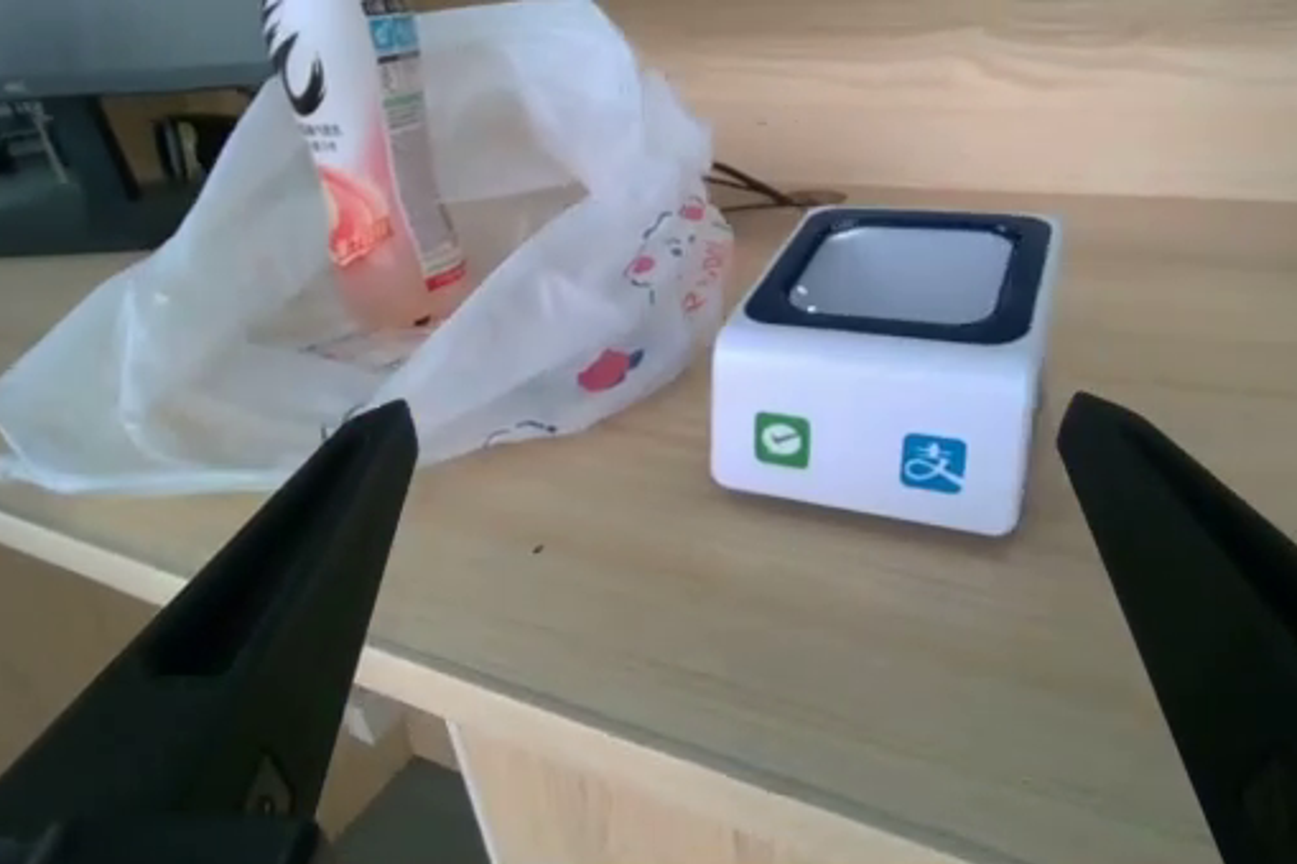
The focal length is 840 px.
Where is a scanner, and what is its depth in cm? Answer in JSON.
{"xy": [893, 370], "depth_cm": 24.9}
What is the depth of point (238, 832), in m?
0.062
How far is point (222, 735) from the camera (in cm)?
7.0
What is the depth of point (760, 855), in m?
0.211
